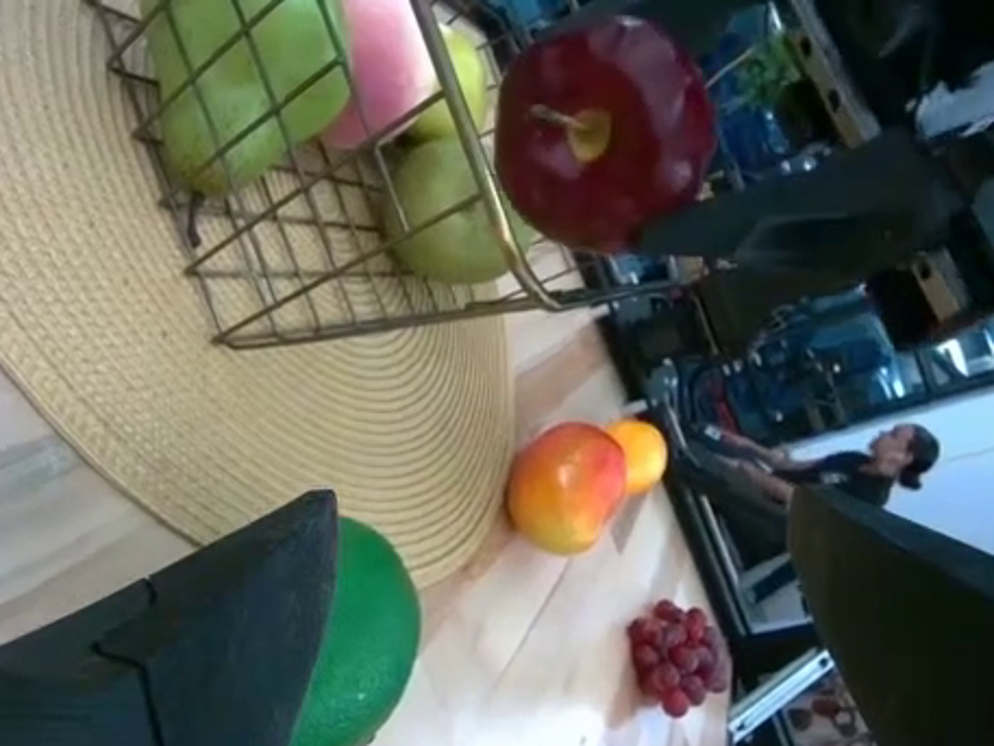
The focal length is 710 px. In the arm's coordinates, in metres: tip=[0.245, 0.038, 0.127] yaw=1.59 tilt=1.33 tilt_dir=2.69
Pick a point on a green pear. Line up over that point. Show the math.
Green pear: pixel (225, 98)
Where the gripper would land: (11, 670)
Offset right in the picture ≈ -0.035 m (measured in the arm's xy plane; from this camera angle, the point appears right of the landing spot)
Offset up in the picture ≈ 0.167 m
Picture right, in the arm's axes = (cos(yaw), sin(yaw)) = (cos(1.59), sin(1.59)) = (-0.019, 1.000)
Picture up, in the arm's axes = (-sin(yaw), cos(yaw)) = (-1.000, -0.019)
Move = offset right × picture right + offset up × picture up = -0.035 × (-0.019, 1.000) + 0.167 × (-1.000, -0.019) = (-0.166, -0.038) m
Goal = tip + move = (0.245, 0.038) + (-0.166, -0.038) = (0.079, 0.000) m
Length of the move = √((-0.166)² + (-0.038)²) = 0.170 m
Already lined up (within 0.02 m)? 0.170 ≥ 0.02, so no
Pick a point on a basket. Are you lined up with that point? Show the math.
Basket: pixel (264, 264)
Where the gripper would land: (11, 670)
Offset right in the picture ≈ 0.023 m
Offset up in the picture ≈ 0.168 m
Picture right, in the arm's axes = (cos(yaw), sin(yaw)) = (cos(1.59), sin(1.59)) = (-0.019, 1.000)
Picture up, in the arm's axes = (-sin(yaw), cos(yaw)) = (-1.000, -0.019)
Move = offset right × picture right + offset up × picture up = 0.023 × (-0.019, 1.000) + 0.168 × (-1.000, -0.019) = (-0.168, 0.020) m
Goal = tip + move = (0.245, 0.038) + (-0.168, 0.020) = (0.077, 0.058) m
Length of the move = √((-0.168)² + 0.020²) = 0.169 m
Lined up (within 0.02 m)? 0.169 ≥ 0.02, so no
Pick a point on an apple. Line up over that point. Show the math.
Apple: pixel (564, 499)
Where the gripper would land: (11, 670)
Offset right in the picture ≈ 0.219 m
Offset up in the picture ≈ 0.153 m
Picture right, in the arm's axes = (cos(yaw), sin(yaw)) = (cos(1.59), sin(1.59)) = (-0.019, 1.000)
Picture up, in the arm's axes = (-sin(yaw), cos(yaw)) = (-1.000, -0.019)
Move = offset right × picture right + offset up × picture up = 0.219 × (-0.019, 1.000) + 0.153 × (-1.000, -0.019) = (-0.157, 0.216) m
Goal = tip + move = (0.245, 0.038) + (-0.157, 0.216) = (0.088, 0.254) m
Length of the move = √((-0.157)² + 0.216²) = 0.267 m
Already lined up (within 0.02 m)? 0.267 ≥ 0.02, so no
